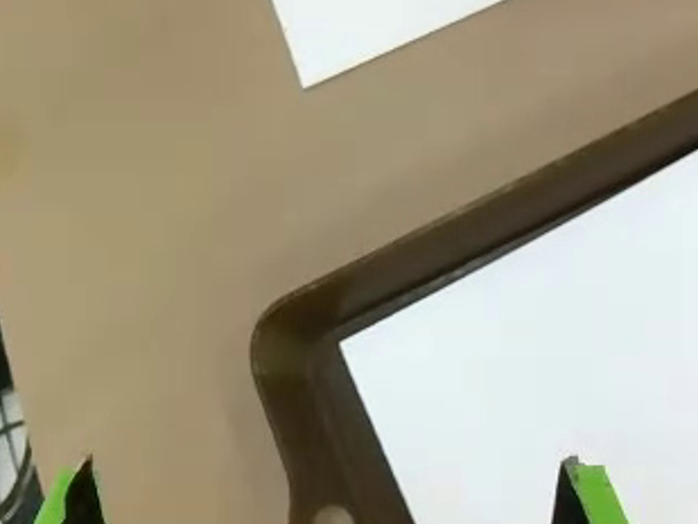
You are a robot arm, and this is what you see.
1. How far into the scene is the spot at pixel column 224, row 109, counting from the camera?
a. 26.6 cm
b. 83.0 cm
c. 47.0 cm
c
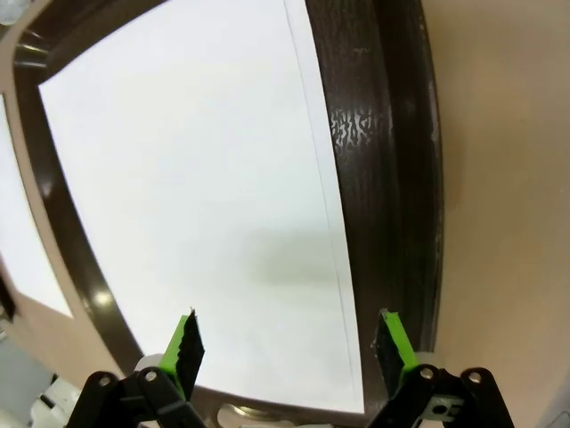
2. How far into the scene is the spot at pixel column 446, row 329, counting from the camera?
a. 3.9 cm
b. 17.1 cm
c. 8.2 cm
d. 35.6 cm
b
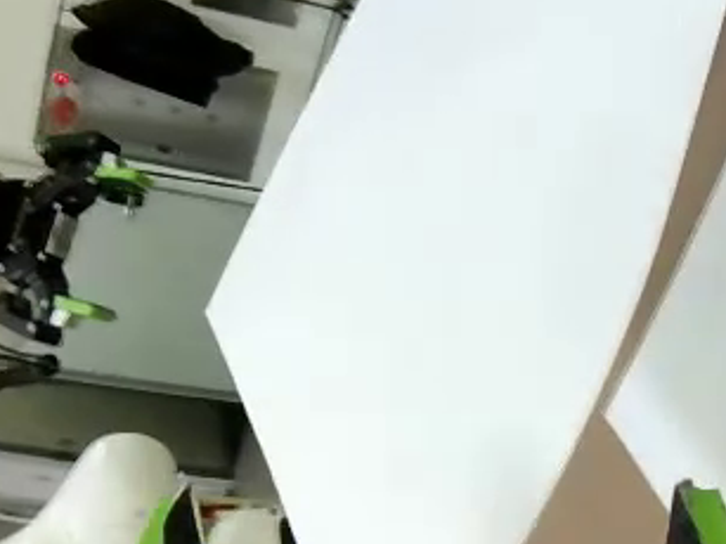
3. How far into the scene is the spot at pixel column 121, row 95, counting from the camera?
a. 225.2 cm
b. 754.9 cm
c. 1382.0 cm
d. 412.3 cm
d
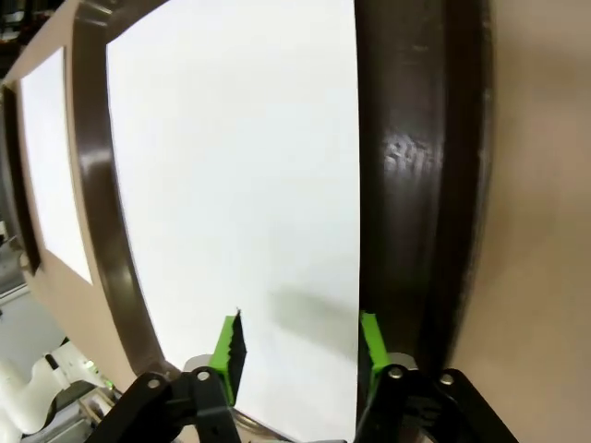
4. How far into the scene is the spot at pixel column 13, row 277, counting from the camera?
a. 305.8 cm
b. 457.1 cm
a
